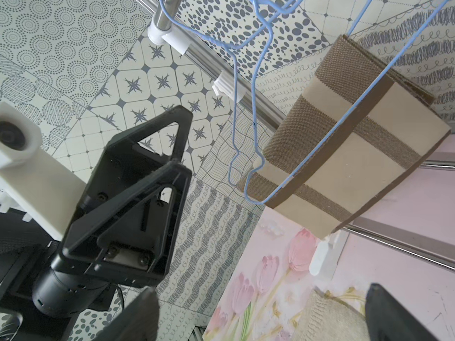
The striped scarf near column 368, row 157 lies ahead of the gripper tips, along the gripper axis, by 11.8 in.
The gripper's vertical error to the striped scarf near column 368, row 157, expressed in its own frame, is 3.5 in down.
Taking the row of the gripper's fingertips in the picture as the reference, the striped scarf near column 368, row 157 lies above it.
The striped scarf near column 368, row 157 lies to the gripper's right.
